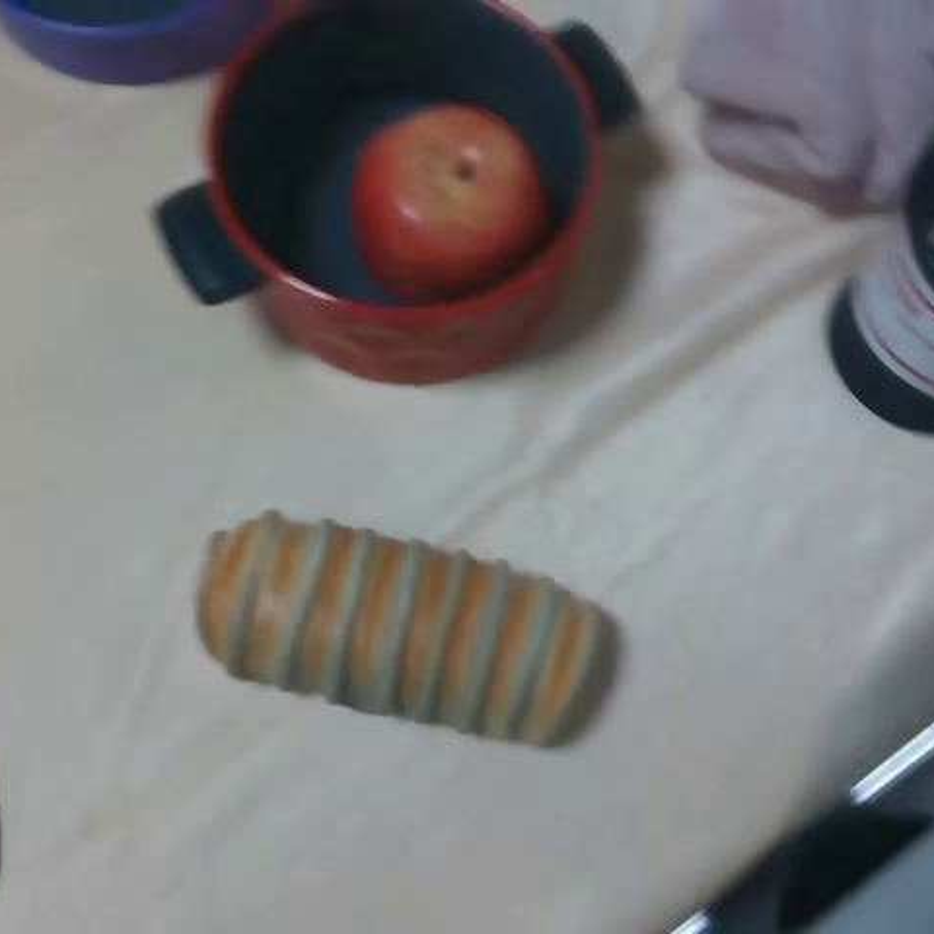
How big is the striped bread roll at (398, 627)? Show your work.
Actual size ≈ 13.7 cm
Edges: (204, 585), (588, 669)
Size in the image = √((588 − 204)² + (669 − 585)²) = 393 px
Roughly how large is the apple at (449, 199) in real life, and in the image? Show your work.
Actual size ≈ 7.1 cm
Edges: (357, 231), (538, 170)
Size in the image = √((538 − 357)² + (231 − 170)²) = 191 px
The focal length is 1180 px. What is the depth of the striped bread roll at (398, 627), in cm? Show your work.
Depth = focal length × actual size / size in the image = 1180 × 13.7 / 393 = 41.1 cm
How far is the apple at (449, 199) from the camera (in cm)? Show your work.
Depth = focal length × actual size / size in the image = 1180 × 7.1 / 191 = 43.9 cm
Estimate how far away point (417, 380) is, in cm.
47.9
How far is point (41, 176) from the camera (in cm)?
51.6
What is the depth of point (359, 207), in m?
0.45
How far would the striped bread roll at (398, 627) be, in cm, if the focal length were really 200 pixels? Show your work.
Depth = focal length × actual size / size in the image = 200 × 13.7 / 393 = 7.0 cm
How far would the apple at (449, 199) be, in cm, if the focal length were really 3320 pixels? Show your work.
Depth = focal length × actual size / size in the image = 3320 × 7.1 / 191 = 123.4 cm
